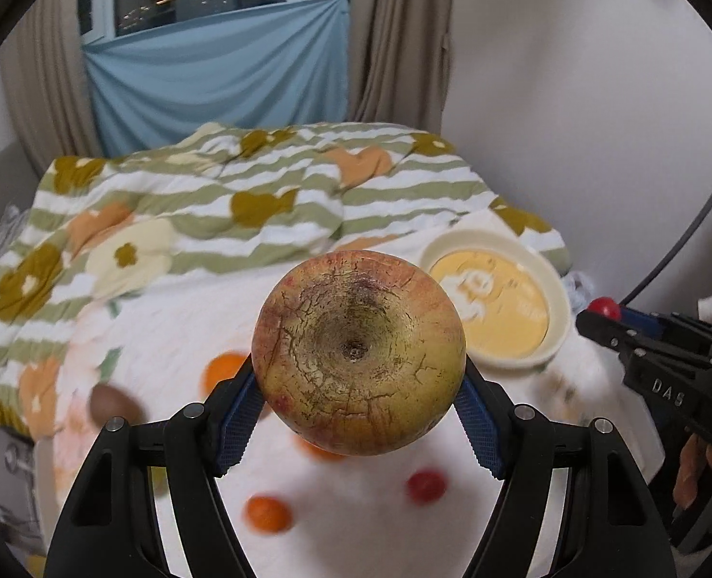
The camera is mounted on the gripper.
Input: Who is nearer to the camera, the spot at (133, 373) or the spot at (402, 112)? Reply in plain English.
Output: Looks like the spot at (133, 373).
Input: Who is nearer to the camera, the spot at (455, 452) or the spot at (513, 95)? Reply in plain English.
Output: Looks like the spot at (455, 452).
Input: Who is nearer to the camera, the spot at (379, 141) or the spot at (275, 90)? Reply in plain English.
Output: Looks like the spot at (379, 141).
